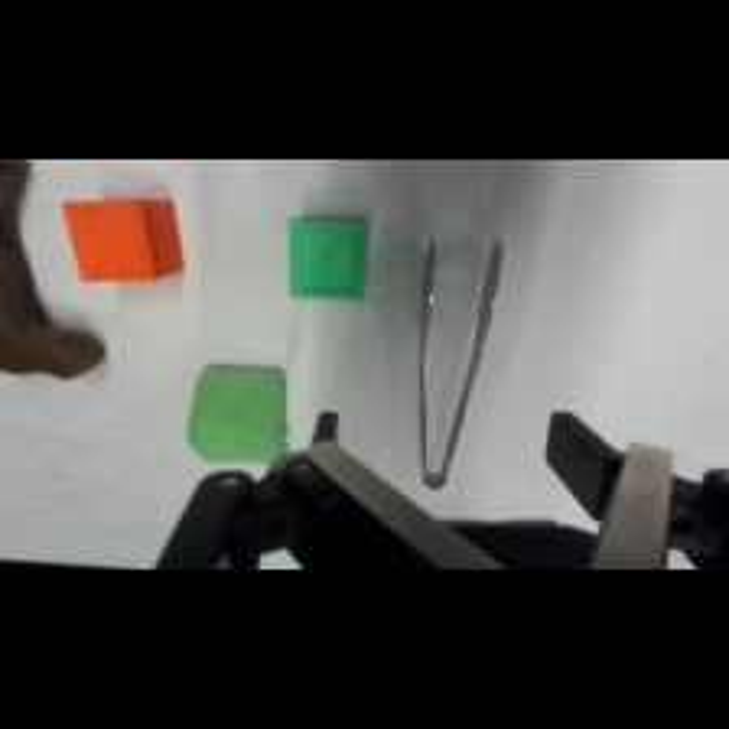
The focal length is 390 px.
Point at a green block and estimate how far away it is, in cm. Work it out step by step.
Pixel: (330, 258)
Opposite edges: (330, 219), (330, 297)
Apparent size = 297 - 219 = 78 px
Real size: about 5.4 cm
Depth = focal length * real size / apparent size = 390 * 5.4 / 78 = 27.0 cm
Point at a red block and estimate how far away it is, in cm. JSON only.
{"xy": [122, 239], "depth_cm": 28.0}
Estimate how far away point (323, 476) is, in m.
0.100
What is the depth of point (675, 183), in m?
0.305
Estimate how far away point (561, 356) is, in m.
0.352
